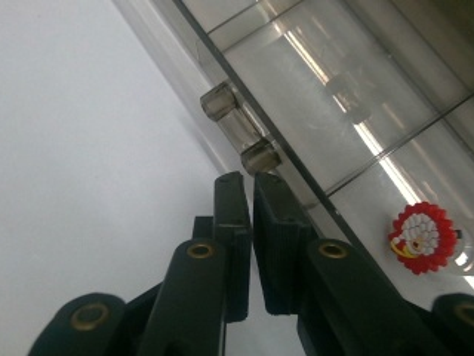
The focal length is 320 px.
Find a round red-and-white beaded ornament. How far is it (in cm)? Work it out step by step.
Position in the image: (421, 239)
Endpoints: (400, 261), (446, 215)
Apparent size = sqrt((446 - 400)^2 + (261 - 215)^2) = 65 px
Physical size ≈ 2.2 cm
Depth = focal length * physical size / apparent size = 320 * 2.2 / 65 = 10.8 cm
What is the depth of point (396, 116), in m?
0.129
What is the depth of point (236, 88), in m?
0.112
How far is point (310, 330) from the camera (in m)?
0.065
